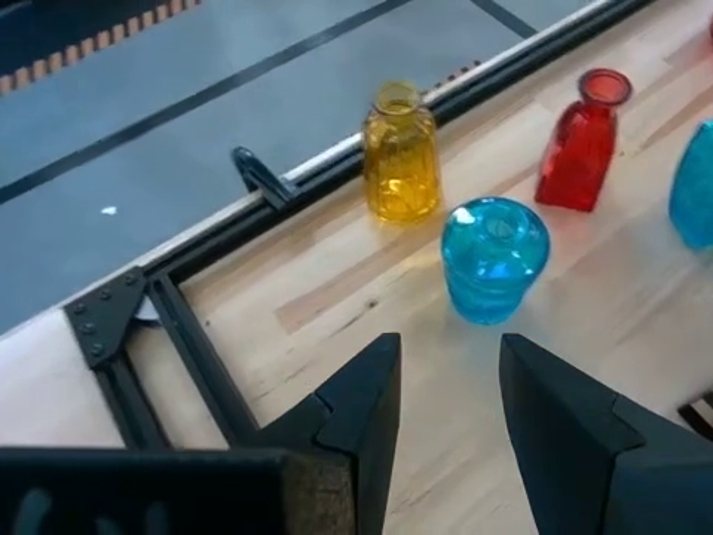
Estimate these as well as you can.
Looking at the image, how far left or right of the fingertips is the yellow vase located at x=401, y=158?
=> Around 1.9 centimetres left.
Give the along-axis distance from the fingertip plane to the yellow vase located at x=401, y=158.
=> The yellow vase located at x=401, y=158: 26.2 centimetres.
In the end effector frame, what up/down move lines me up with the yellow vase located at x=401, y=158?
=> 1.3 centimetres up relative to the gripper axis.
